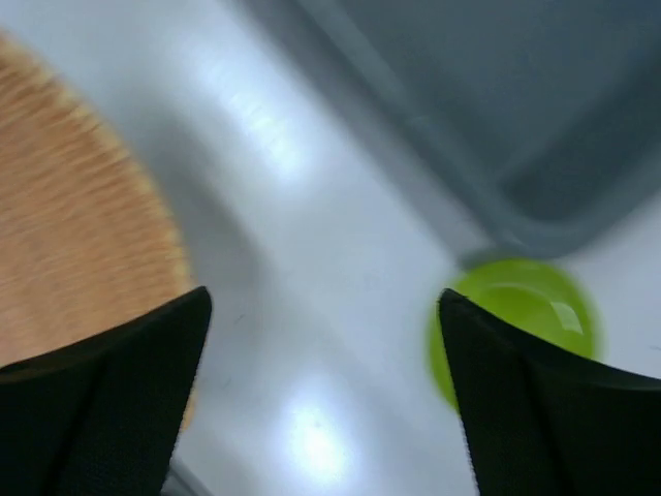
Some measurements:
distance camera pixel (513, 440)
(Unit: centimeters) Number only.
8.5
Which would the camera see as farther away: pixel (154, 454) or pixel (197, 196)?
pixel (197, 196)
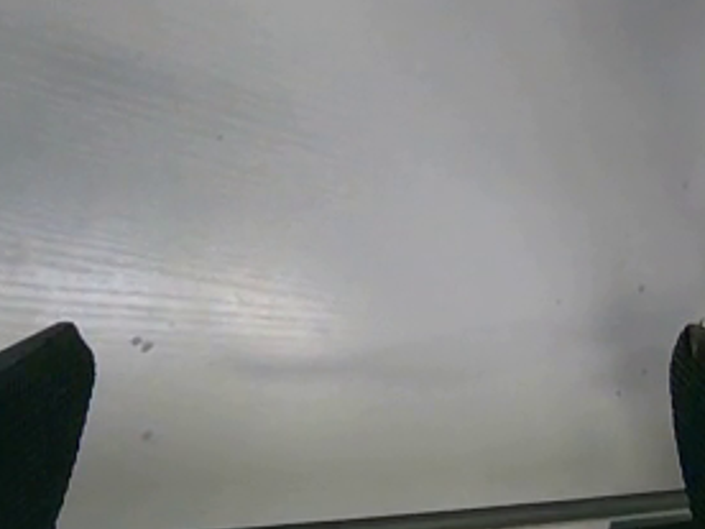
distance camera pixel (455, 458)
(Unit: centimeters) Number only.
50.7
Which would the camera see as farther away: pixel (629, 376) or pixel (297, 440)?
pixel (629, 376)
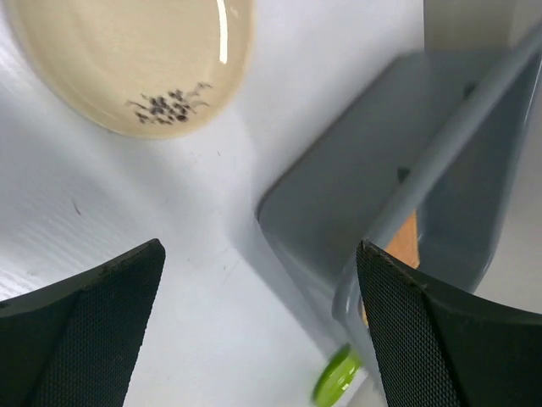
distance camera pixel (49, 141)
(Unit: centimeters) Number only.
20.1
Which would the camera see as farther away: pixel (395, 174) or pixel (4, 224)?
pixel (395, 174)
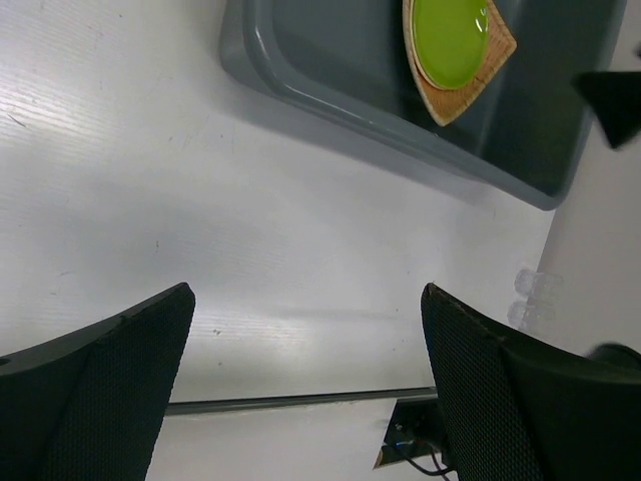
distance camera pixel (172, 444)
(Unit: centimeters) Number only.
42.9
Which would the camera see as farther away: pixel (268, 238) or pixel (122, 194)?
pixel (268, 238)
